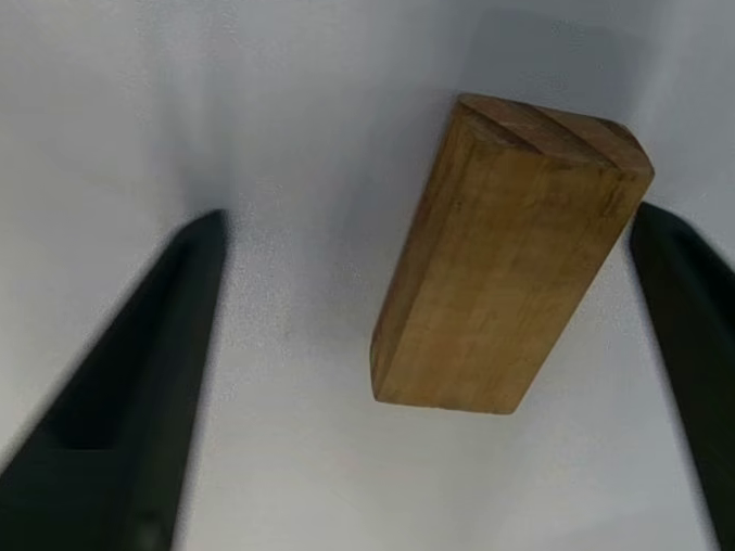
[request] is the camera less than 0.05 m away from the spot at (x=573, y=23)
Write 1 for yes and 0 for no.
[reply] 0
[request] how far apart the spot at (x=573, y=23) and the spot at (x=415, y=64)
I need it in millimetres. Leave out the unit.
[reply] 30
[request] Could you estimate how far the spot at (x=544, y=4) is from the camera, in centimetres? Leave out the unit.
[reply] 12.5
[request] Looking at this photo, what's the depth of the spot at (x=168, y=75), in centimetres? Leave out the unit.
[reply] 13.0
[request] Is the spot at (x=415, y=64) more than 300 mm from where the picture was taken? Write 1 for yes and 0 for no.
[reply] 0
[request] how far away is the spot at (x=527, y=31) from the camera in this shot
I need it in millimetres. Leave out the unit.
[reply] 129
